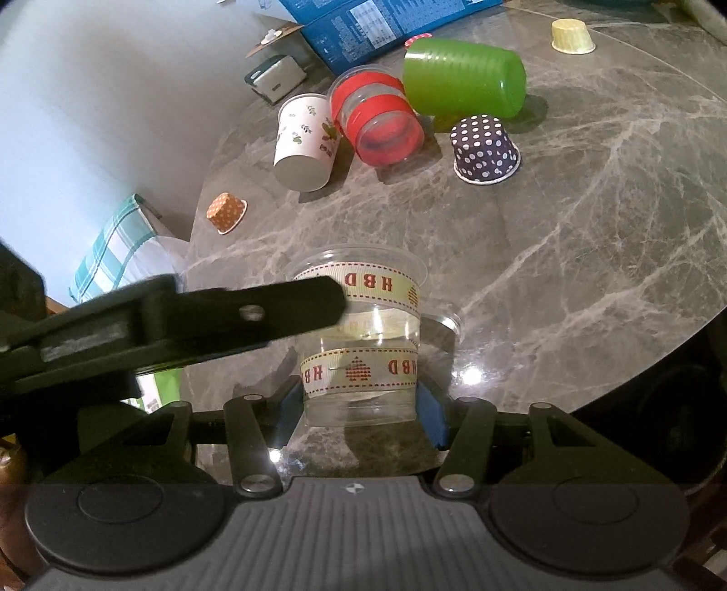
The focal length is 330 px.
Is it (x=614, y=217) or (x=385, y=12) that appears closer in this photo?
(x=614, y=217)

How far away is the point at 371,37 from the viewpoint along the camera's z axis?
389 mm

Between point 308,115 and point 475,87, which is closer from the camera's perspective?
point 475,87

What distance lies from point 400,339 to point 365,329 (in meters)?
0.015

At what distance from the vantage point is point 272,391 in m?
0.227

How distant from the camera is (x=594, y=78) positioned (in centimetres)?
19.5

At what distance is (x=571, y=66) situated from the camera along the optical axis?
21.4cm

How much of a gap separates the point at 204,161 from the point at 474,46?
73.4 cm

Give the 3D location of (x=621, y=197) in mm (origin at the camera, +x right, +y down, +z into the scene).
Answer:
(159, -63, 151)

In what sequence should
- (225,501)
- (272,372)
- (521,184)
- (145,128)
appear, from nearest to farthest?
(225,501), (521,184), (272,372), (145,128)

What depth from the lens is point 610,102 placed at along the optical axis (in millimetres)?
177

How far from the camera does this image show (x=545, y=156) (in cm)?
19.2

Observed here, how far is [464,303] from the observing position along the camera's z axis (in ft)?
0.597

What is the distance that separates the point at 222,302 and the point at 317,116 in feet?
0.844

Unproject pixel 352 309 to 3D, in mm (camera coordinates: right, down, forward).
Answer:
(-2, 3, 125)

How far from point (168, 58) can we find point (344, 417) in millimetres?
795

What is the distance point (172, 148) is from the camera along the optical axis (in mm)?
676

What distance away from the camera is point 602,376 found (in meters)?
0.125

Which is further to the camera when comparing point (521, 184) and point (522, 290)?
point (521, 184)

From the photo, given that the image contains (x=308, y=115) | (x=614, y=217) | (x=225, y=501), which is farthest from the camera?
(x=308, y=115)

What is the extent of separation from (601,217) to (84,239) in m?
1.167

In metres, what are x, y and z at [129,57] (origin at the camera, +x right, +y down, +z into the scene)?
(-0.500, -0.535, 0.461)

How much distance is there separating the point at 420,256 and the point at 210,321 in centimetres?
15.5
